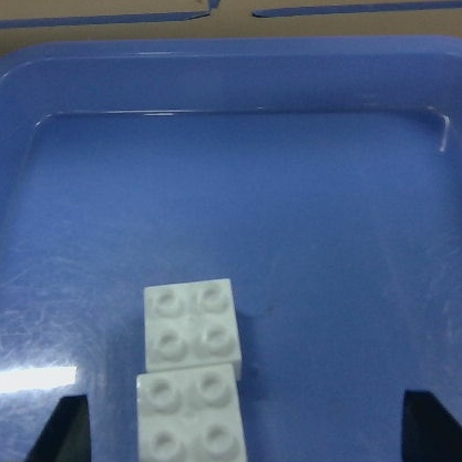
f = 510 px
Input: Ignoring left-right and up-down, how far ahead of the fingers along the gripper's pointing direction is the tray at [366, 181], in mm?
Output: About 92 mm.
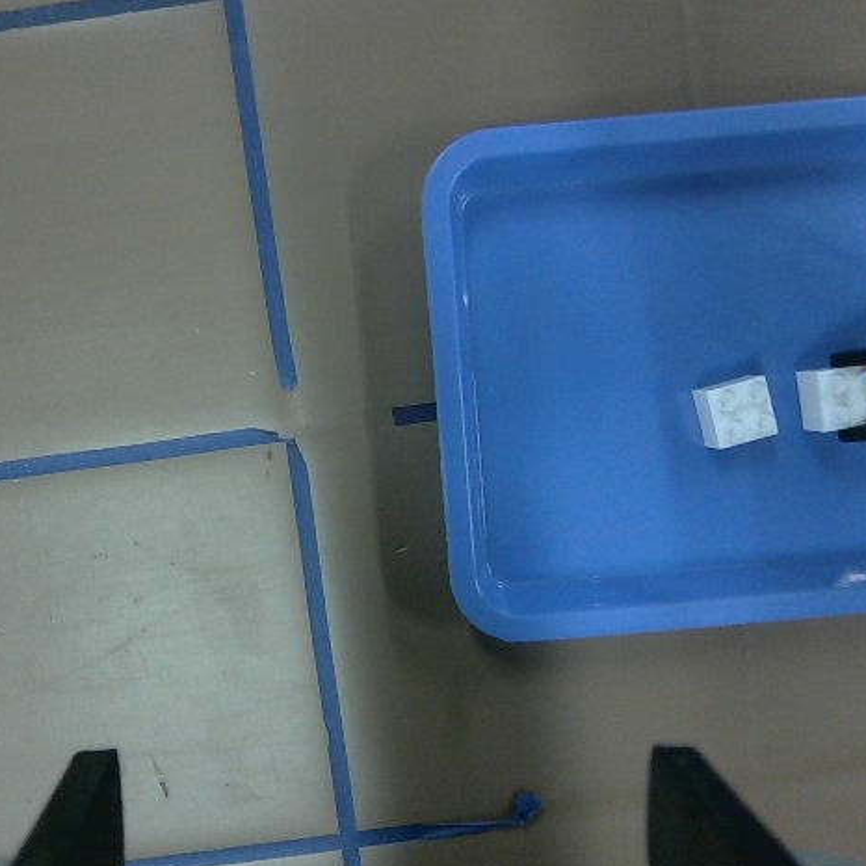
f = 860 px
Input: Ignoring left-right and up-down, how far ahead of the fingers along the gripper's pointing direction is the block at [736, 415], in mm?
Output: About 300 mm.
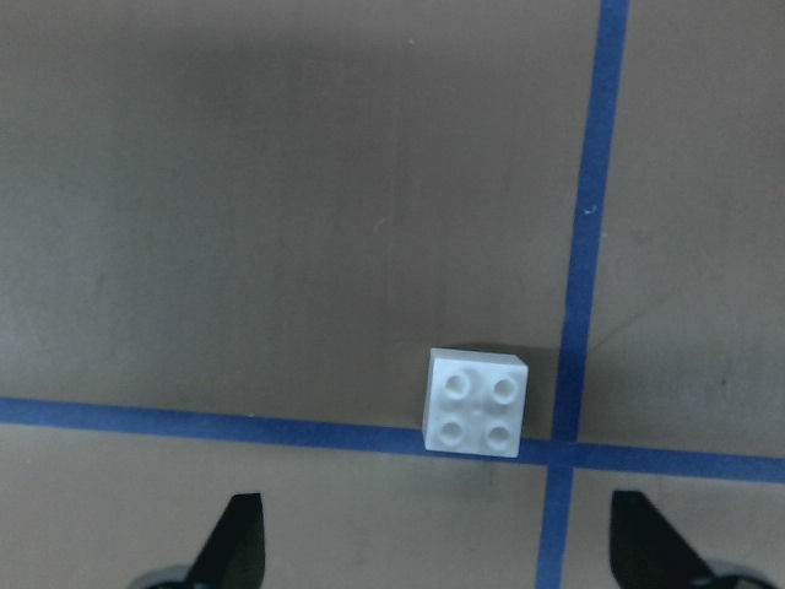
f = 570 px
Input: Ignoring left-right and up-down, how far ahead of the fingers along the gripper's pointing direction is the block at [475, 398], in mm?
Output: About 34 mm.
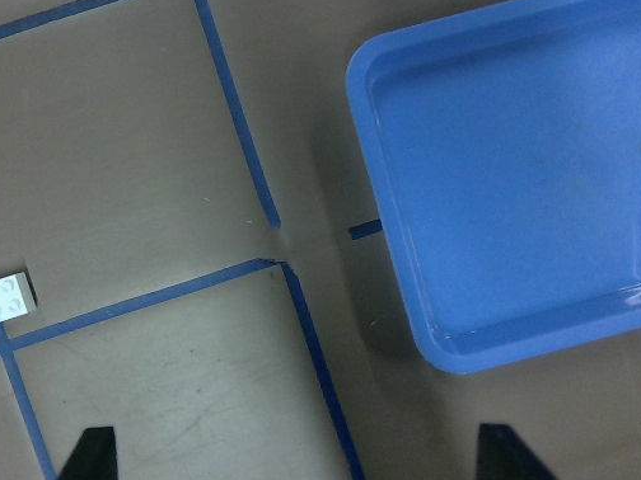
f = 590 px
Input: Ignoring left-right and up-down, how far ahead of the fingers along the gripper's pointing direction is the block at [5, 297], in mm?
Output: About 314 mm.
